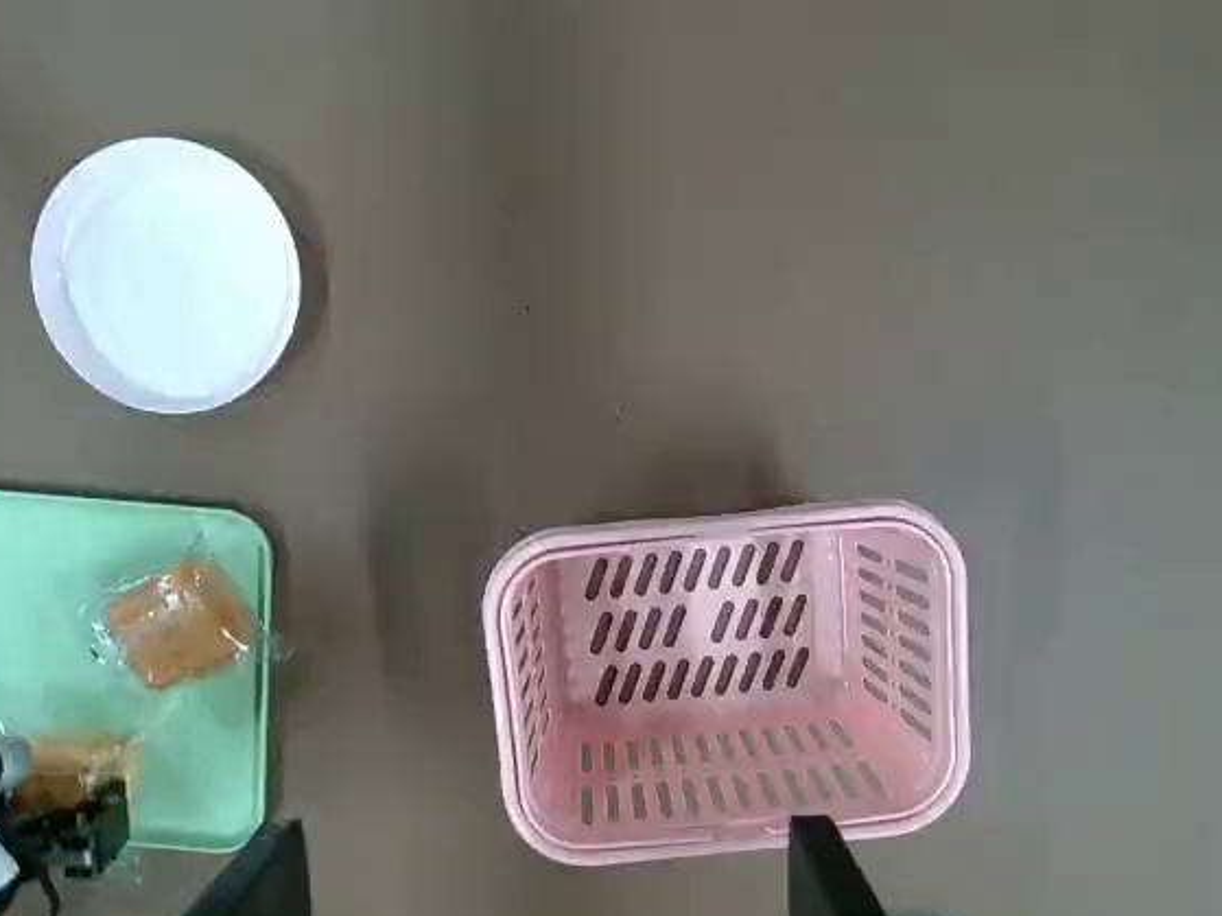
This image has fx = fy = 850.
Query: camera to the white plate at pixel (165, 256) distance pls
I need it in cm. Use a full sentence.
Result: Seen from the camera, the white plate at pixel (165, 256) lies at a depth of 59.0cm.
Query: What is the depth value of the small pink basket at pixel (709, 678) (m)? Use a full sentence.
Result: Along the camera's viewing axis, the small pink basket at pixel (709, 678) is 0.643m out.
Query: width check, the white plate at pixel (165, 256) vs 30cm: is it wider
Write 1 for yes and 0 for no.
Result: 0
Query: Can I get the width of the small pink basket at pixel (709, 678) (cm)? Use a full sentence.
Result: The small pink basket at pixel (709, 678) has a width of 27.6cm.
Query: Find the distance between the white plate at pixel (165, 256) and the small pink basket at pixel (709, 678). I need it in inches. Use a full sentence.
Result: The real-world distance between the white plate at pixel (165, 256) and the small pink basket at pixel (709, 678) is approximately 19.5in.
